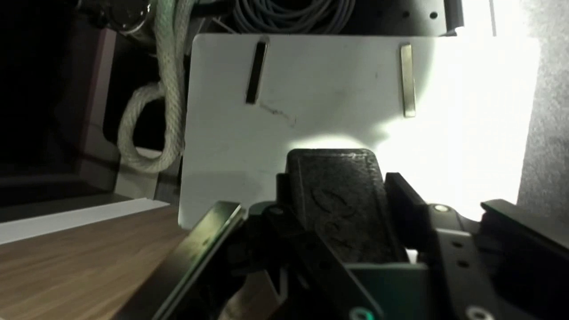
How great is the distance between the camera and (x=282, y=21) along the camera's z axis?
331 millimetres

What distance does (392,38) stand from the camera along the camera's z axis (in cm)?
27.6

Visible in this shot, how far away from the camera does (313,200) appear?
0.153m

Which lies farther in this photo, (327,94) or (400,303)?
(327,94)

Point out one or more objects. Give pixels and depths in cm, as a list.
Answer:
- dark rectangular block [344, 209]: 15.1 cm
- white panel [333, 67]: 29.2 cm

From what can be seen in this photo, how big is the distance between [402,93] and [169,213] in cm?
125.1

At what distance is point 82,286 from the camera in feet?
2.272

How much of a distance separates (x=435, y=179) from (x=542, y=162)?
4.06 inches

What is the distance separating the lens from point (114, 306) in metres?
0.638

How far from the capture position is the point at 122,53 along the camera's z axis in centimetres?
41.6

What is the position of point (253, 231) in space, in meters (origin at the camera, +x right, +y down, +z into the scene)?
(-0.011, 0.026, 0.118)

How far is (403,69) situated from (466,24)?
0.206ft

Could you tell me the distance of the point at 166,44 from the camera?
323 mm

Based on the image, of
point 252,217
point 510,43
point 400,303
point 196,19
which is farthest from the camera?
point 196,19

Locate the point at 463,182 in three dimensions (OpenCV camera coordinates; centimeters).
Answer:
(14.6, 1.9, 26.6)

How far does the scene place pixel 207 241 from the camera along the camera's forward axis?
10.3cm

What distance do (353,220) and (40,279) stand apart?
798 mm

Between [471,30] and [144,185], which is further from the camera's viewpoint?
[144,185]
